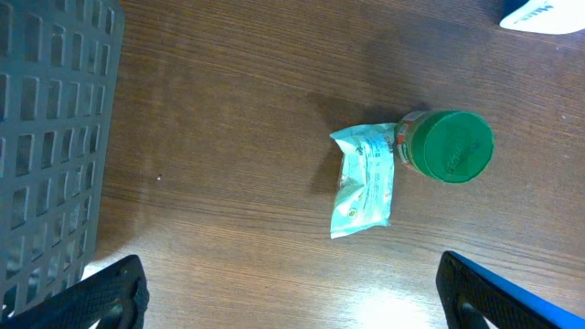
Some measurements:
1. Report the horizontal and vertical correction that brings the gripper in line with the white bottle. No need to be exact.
25cm right and 8cm up, roughly.
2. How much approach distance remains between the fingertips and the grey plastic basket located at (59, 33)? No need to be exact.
16cm forward.
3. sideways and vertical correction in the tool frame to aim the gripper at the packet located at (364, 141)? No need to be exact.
It's 7cm right and 4cm down.
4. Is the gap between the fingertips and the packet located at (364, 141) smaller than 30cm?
yes
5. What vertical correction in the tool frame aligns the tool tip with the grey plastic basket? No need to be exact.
That's 6cm up, gripper frame.
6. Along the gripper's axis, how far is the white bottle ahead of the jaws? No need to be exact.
26cm more.
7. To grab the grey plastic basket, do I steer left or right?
Going by the photo, left.
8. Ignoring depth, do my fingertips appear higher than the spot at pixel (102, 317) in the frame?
Yes.
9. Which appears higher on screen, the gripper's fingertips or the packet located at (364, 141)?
In the photo, the packet located at (364, 141) appears higher than the gripper's fingertips.
